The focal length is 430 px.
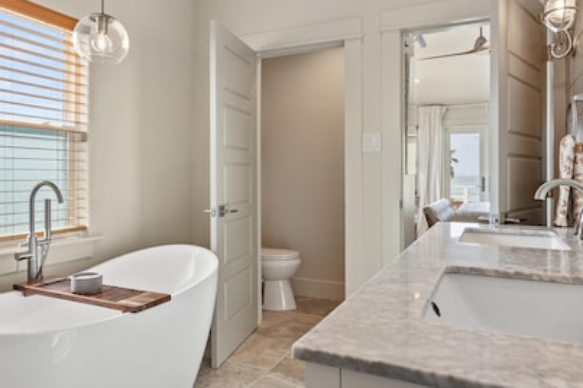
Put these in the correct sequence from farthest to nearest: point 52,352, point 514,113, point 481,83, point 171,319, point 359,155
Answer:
1. point 481,83
2. point 359,155
3. point 514,113
4. point 171,319
5. point 52,352

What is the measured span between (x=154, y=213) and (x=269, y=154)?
154 cm

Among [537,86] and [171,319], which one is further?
[537,86]

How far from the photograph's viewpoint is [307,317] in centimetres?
341

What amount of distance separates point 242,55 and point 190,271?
1451 mm

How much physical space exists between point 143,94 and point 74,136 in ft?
1.95

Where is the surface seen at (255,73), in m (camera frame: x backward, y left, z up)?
(-3.07, 0.27, 0.88)

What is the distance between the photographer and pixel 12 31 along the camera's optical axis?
2.10 m

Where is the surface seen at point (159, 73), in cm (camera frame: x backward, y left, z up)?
(-296, 93, 86)

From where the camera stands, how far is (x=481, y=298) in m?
1.04

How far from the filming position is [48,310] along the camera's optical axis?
2.05 meters

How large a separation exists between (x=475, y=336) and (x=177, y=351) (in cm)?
153

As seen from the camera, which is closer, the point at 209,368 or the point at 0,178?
the point at 0,178

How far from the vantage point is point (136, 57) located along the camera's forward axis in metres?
2.77

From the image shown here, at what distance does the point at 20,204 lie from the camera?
216cm

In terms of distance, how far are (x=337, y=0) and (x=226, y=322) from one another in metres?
2.21

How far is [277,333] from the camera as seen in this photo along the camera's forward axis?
10.1 feet

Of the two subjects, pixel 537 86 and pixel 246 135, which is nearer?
pixel 537 86

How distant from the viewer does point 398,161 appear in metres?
2.69

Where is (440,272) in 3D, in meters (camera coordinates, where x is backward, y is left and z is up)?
(-1.00, -0.34, -0.18)

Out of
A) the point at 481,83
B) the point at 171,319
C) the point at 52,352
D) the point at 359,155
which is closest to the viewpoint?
the point at 52,352

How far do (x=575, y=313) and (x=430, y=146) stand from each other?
738cm

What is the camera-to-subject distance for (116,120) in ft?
8.62
